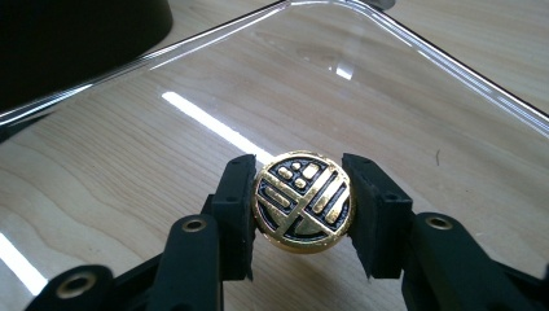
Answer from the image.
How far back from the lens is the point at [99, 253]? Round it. 13 cm
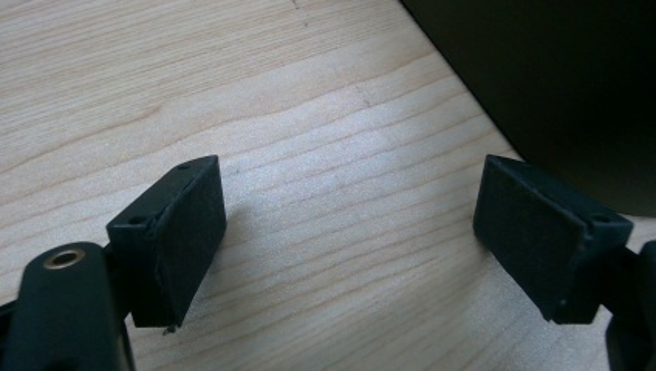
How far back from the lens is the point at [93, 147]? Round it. 11 cm
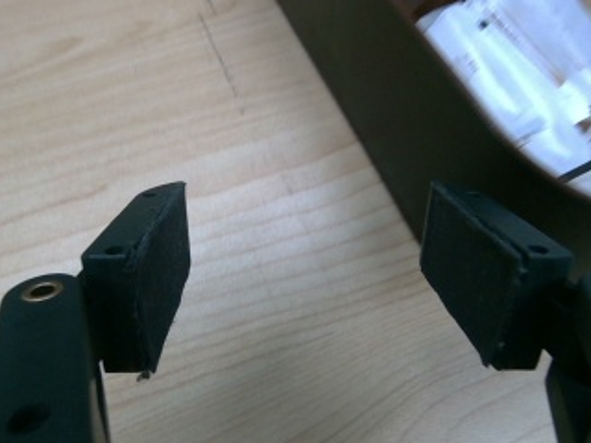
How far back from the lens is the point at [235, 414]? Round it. 12 cm
